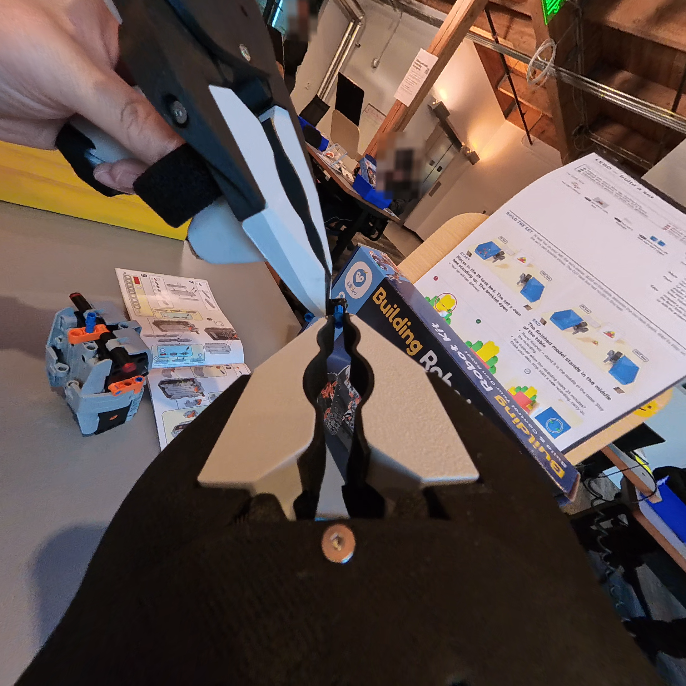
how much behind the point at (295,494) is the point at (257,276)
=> 52.7cm
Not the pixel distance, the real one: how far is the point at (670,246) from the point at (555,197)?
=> 14.4cm
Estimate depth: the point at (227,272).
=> 54.7cm
